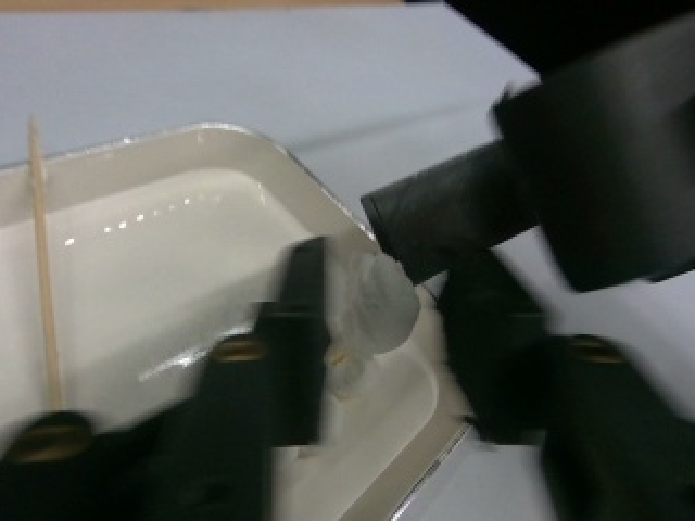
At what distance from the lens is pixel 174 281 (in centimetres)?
16.1

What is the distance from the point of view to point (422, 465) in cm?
13.8

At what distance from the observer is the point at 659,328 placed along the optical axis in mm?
245

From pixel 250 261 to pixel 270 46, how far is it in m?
0.172

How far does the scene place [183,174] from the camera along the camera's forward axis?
0.191 meters

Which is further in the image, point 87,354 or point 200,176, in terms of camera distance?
point 200,176

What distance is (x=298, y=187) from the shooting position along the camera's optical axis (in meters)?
0.196

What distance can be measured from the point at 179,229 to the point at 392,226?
3.89 inches

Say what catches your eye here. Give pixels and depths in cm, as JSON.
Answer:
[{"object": "wooden skewer", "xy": [44, 261], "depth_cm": 14.9}]

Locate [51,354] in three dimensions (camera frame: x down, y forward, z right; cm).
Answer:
(2.7, 13.2, -8.4)

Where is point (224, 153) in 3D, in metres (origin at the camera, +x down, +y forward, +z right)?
(-0.045, 0.198, -0.052)

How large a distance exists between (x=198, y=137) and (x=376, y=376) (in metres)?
0.117

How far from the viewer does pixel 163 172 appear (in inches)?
7.28

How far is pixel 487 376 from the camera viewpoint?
0.069 meters

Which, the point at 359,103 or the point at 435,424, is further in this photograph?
the point at 359,103

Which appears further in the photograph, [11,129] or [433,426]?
[11,129]

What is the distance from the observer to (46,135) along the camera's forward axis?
18.4 centimetres

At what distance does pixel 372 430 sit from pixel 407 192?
8.2 cm
